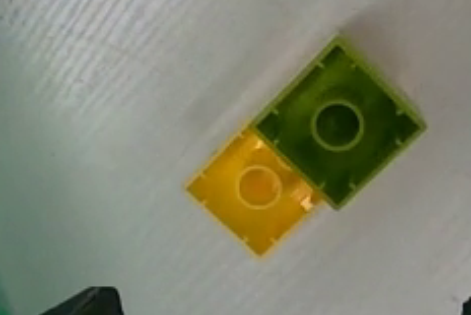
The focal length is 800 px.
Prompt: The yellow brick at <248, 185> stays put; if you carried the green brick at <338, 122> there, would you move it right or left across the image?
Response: left

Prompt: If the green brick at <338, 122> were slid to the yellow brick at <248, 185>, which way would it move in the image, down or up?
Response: down

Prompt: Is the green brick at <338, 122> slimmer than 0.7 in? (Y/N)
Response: N.

